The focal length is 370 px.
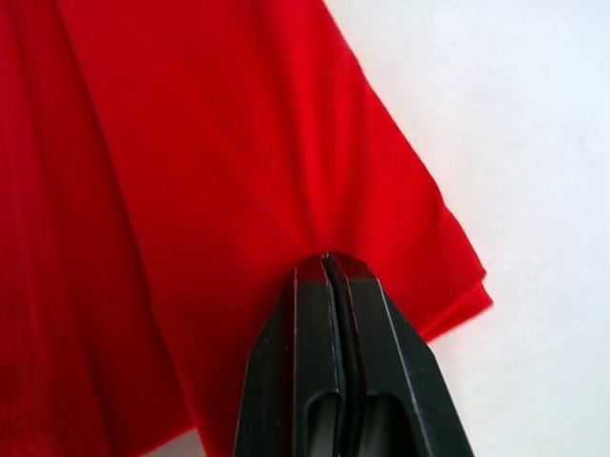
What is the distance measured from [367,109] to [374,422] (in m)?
0.09

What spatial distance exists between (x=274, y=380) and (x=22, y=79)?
0.11m

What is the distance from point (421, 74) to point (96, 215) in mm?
111

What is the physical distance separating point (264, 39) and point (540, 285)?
0.366 feet

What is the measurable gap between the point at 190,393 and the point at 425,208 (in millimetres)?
76

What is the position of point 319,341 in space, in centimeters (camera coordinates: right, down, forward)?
(0.3, 1.9, 6.2)

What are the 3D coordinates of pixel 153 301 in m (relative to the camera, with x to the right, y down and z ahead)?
(-0.036, 0.018, 0.089)

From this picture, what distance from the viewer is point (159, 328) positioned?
8.7 cm

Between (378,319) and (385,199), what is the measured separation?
4.6 cm

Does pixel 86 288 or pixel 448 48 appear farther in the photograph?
pixel 448 48

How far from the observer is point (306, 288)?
73 mm

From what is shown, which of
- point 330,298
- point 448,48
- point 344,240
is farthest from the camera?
point 448,48

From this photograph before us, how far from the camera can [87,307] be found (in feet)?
0.29

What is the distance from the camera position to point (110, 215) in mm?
95

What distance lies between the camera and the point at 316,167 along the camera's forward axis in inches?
4.03

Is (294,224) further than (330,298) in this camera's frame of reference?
Yes

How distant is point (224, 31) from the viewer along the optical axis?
11.1cm

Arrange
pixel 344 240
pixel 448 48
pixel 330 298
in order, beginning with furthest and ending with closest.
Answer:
1. pixel 448 48
2. pixel 344 240
3. pixel 330 298

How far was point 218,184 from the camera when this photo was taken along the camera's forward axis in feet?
0.32

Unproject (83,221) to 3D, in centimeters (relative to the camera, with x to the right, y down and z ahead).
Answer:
(-5.6, -0.1, 9.4)

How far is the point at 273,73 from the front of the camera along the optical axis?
0.11m

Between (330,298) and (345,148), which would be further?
(345,148)

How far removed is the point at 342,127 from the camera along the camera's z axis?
107 millimetres
